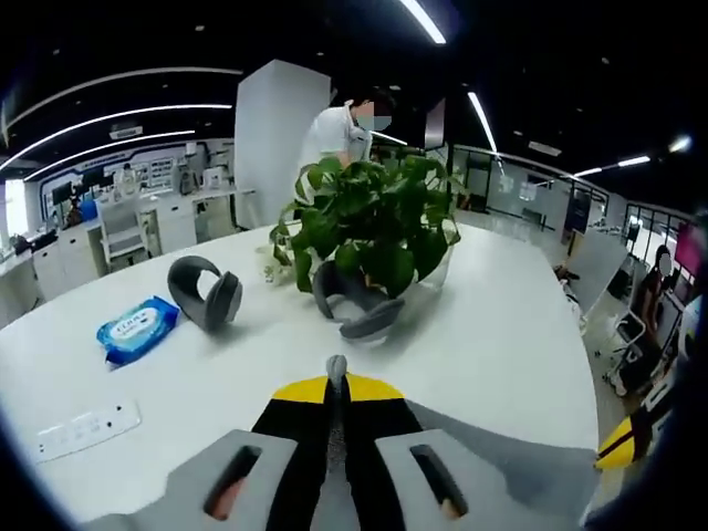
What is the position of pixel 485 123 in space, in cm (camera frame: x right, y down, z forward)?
(291.7, -305.7, 356.6)

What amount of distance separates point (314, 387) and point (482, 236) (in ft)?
4.187

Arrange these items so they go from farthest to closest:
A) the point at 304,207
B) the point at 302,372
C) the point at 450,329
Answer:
1. the point at 304,207
2. the point at 450,329
3. the point at 302,372

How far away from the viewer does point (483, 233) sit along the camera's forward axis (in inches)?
45.74

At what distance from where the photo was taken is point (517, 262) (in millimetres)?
764

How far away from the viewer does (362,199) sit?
0.356 meters

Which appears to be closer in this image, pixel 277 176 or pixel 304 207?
pixel 304 207

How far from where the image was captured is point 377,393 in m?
0.086

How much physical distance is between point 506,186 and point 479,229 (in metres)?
5.520

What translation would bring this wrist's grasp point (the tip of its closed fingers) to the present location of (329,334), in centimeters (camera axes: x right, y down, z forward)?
(-2.6, 5.7, 25.2)

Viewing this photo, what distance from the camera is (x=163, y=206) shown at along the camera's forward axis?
1.759 metres

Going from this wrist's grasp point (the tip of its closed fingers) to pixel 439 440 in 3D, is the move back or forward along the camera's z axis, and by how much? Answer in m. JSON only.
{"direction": "back", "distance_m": 0.075}

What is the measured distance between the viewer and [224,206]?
3.625 meters

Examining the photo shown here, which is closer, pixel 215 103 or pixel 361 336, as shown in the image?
pixel 361 336

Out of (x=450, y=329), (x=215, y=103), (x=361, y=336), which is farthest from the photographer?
(x=215, y=103)

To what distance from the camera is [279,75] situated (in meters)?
2.215

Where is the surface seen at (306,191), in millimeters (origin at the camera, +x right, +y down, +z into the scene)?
(-82, -161, 468)

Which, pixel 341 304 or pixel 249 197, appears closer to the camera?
pixel 341 304

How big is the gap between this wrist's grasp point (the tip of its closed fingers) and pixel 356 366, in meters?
0.211

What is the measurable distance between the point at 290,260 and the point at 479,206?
22.090ft

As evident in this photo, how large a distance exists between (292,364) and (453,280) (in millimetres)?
471

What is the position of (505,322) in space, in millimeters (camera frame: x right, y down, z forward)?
(342, 115, 412)

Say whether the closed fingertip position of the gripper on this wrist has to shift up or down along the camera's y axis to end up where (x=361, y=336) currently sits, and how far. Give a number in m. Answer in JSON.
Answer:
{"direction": "down", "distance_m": 0.048}

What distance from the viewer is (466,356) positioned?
32.9 centimetres

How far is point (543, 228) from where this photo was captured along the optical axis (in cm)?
459.1

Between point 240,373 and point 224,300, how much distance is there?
0.364 ft

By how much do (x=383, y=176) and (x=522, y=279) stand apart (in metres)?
0.616
